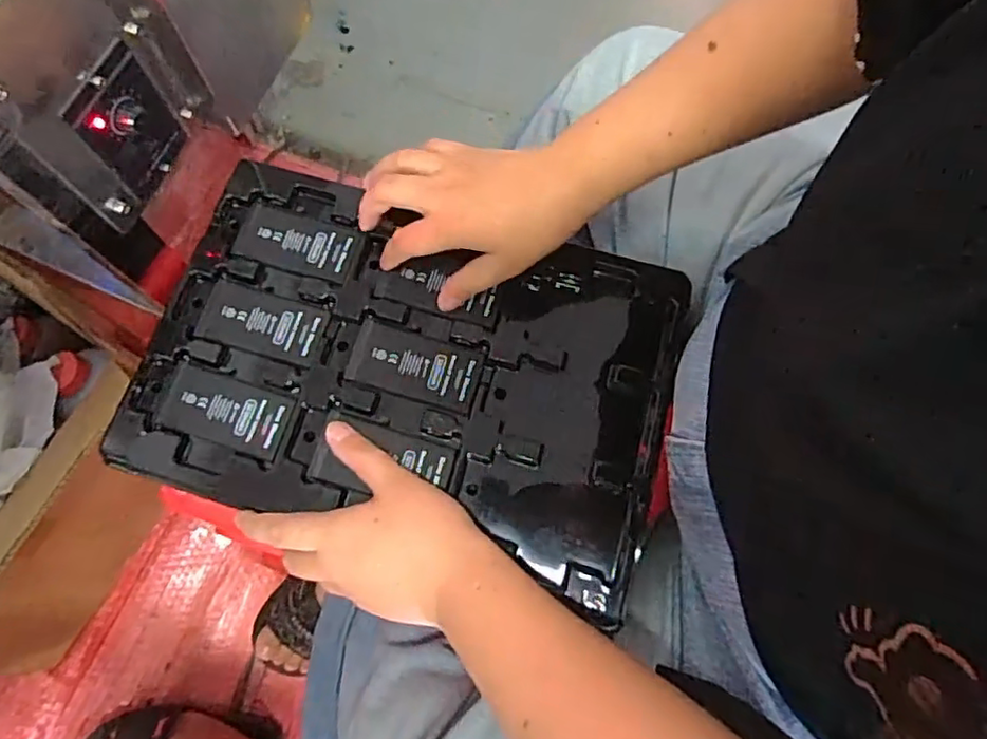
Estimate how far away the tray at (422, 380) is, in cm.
43.5
